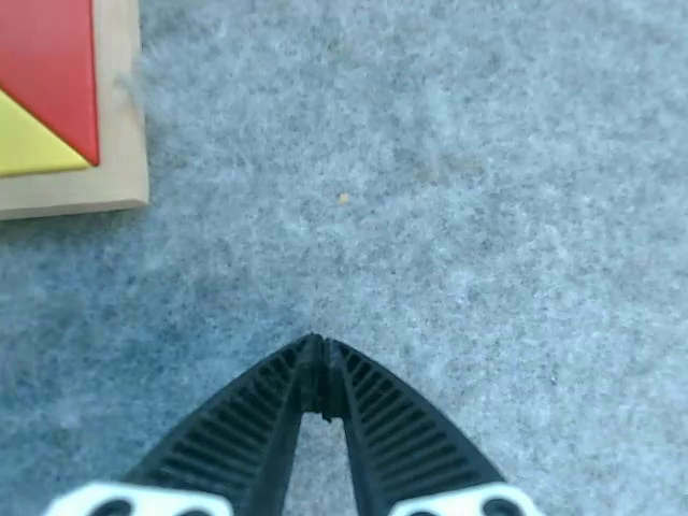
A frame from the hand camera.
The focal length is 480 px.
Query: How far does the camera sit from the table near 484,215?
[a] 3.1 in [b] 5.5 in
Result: [b] 5.5 in
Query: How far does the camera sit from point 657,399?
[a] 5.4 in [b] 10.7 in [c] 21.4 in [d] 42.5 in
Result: [a] 5.4 in
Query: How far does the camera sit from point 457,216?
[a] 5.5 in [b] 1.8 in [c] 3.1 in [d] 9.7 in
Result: [a] 5.5 in
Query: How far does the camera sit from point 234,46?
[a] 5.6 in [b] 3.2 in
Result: [a] 5.6 in
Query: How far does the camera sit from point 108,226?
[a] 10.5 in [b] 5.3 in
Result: [b] 5.3 in
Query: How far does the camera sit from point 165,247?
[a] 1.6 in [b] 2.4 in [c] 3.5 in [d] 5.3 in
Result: [d] 5.3 in
